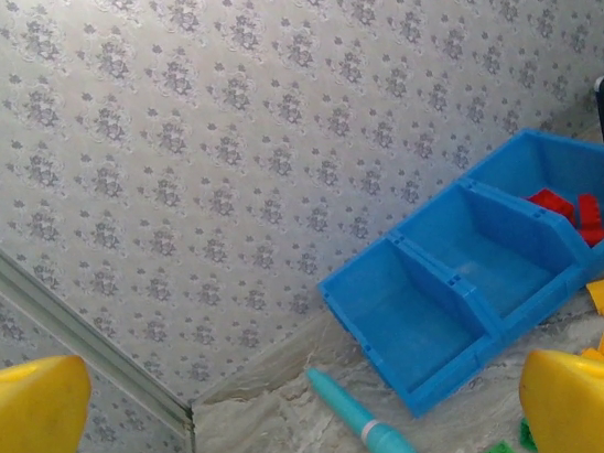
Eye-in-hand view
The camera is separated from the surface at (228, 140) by 66.5 centimeters.
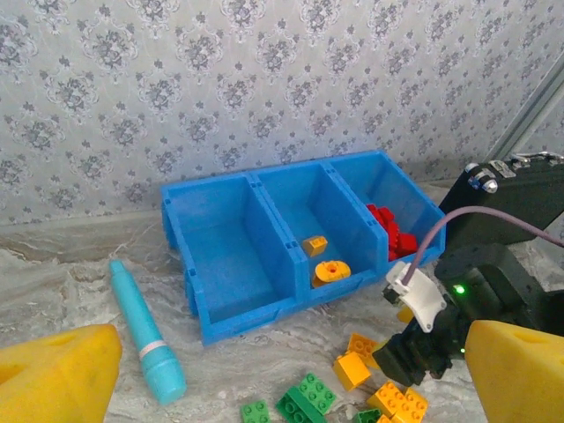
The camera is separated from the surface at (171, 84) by 51.3 centimeters.
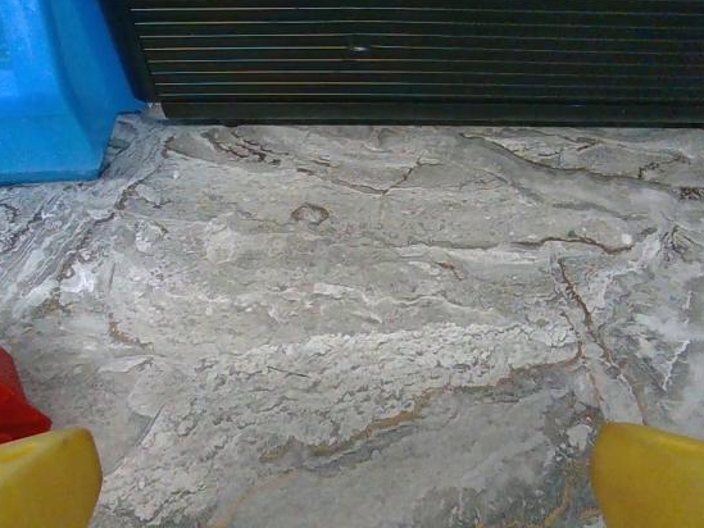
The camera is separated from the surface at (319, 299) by 17.6 centimeters.
